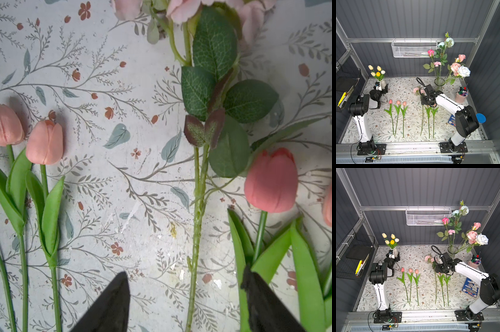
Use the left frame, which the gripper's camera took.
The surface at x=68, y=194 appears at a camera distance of 0.25m.
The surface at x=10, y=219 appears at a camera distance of 0.27m.
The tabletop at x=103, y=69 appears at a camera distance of 0.22m.
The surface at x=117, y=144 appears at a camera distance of 0.22m.
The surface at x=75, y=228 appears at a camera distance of 0.25m.
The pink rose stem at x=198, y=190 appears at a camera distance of 0.17m.
